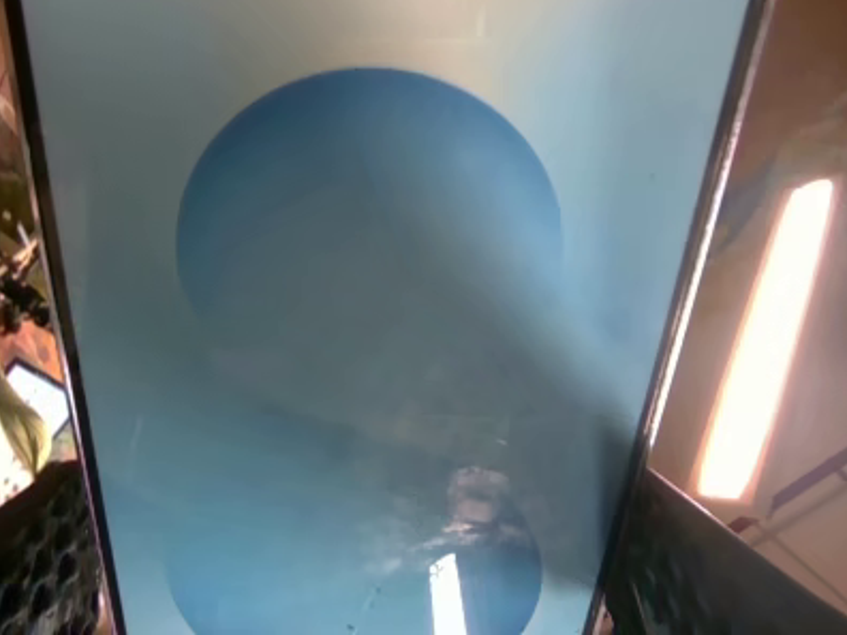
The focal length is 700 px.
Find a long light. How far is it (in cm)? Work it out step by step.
Position in the image: (766, 343)
Opposite edges: (719, 496), (816, 181)
Apparent size = sqrt((816 - 719)**2 + (496 - 181)**2) = 330 px
Real size ~ 101.5 cm
Distance = focal length * real size / apparent size = 700 * 101.5 / 330 = 215.3 cm
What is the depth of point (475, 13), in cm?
6.4
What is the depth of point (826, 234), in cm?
214.2
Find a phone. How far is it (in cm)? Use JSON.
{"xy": [381, 71], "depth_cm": 6.7}
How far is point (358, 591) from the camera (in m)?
0.10
